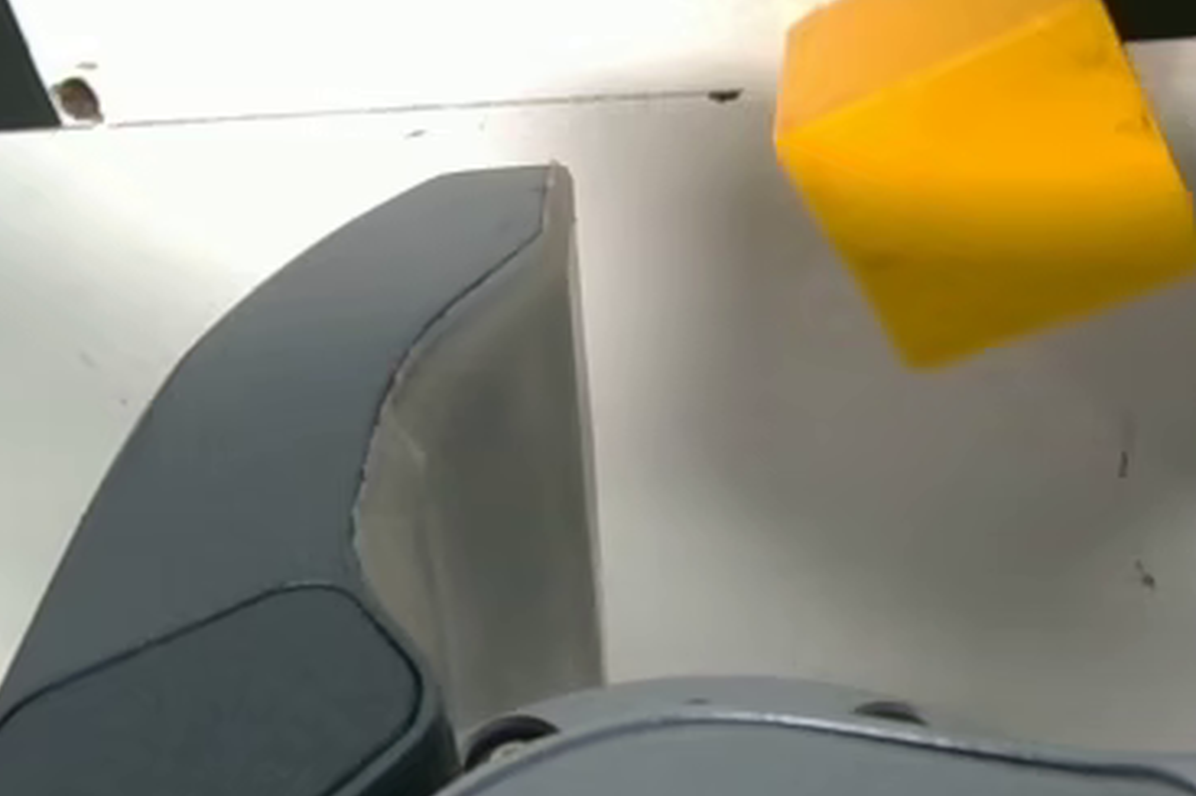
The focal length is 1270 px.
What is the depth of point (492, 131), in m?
0.208
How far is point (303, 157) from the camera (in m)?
0.218
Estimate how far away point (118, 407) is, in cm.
26.1
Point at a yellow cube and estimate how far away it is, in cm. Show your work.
Pixel: (992, 138)
Edges: (817, 220), (1134, 78)
Apparent size = sqrt((1134 - 817)^2 + (220 - 78)^2) = 347 px
True size: about 3.9 cm
Depth = focal length * true size / apparent size = 1270 * 3.9 / 347 = 14.3 cm
